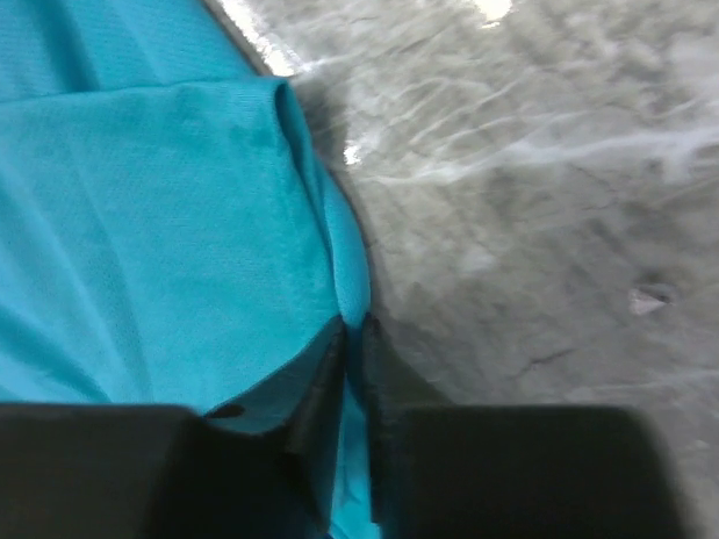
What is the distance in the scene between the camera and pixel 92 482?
3.1cm

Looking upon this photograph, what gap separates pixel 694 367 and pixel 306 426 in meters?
0.117

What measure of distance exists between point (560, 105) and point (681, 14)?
0.029m

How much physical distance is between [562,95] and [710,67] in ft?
0.100

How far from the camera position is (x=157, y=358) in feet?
0.550

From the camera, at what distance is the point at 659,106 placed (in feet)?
0.340

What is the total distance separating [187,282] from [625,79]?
13.8 centimetres

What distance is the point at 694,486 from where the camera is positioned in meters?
0.139

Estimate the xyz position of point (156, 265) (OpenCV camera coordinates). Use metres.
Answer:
(-0.068, -0.001, 0.153)

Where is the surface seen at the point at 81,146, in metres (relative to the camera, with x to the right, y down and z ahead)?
(-0.084, -0.037, 0.139)

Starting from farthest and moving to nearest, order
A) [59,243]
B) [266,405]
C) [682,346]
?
1. [59,243]
2. [682,346]
3. [266,405]

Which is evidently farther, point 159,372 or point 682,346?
point 159,372

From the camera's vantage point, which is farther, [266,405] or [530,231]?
[530,231]

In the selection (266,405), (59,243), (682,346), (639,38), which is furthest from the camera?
(59,243)

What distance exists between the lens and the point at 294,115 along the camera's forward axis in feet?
0.402

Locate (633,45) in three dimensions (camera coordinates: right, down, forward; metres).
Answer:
(0.062, -0.051, 0.101)

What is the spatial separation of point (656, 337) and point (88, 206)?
176 mm

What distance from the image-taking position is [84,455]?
0.032 meters

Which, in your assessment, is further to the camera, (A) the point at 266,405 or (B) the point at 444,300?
(B) the point at 444,300

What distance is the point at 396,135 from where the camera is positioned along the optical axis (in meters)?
0.125

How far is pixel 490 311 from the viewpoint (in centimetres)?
13.7

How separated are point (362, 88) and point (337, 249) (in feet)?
0.147

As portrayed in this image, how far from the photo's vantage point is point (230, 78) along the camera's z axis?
0.124m
